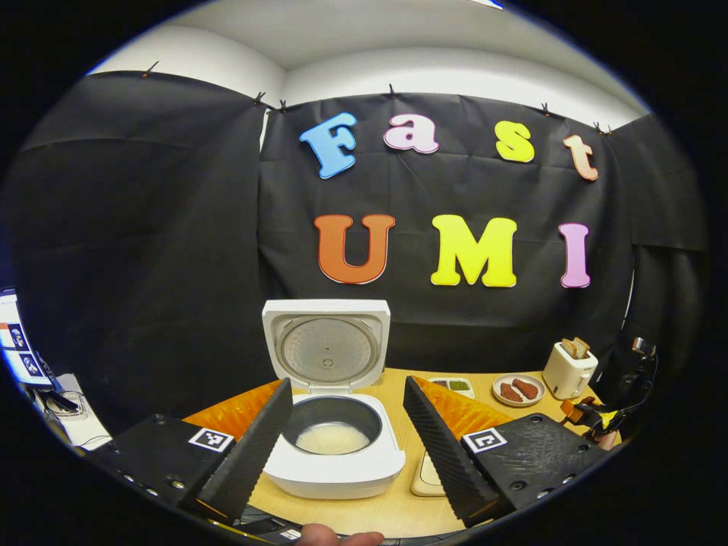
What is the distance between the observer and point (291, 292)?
37.25 inches

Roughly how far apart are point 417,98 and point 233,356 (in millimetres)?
1440

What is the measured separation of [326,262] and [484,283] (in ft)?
1.963

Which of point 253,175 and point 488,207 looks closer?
point 488,207

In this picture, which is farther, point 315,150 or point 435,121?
point 315,150

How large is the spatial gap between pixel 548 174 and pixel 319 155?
3.054ft

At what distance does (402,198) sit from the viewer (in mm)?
845

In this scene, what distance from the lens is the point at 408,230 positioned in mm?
850

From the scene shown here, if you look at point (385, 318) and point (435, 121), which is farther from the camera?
point (435, 121)

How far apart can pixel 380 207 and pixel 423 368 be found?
721 mm

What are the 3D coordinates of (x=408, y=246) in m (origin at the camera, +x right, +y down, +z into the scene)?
(0.160, -0.107, 0.855)

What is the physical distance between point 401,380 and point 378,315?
0.460m

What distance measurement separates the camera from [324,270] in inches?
36.26

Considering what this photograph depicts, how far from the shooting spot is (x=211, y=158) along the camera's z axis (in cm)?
67.4

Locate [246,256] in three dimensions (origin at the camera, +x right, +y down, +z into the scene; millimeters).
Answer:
(-462, -74, 868)

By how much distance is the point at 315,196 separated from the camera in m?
0.908

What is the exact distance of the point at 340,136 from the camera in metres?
0.857

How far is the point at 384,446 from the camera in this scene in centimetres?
29.0

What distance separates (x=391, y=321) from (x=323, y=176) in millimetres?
696

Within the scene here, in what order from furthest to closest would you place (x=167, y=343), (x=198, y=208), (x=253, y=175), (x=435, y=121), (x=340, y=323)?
(x=253, y=175), (x=435, y=121), (x=198, y=208), (x=167, y=343), (x=340, y=323)

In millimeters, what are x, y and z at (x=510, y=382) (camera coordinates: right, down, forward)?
(481, 401, 606)

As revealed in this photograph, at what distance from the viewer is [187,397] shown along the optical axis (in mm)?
597

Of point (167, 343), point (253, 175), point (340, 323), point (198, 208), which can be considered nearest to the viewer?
point (340, 323)
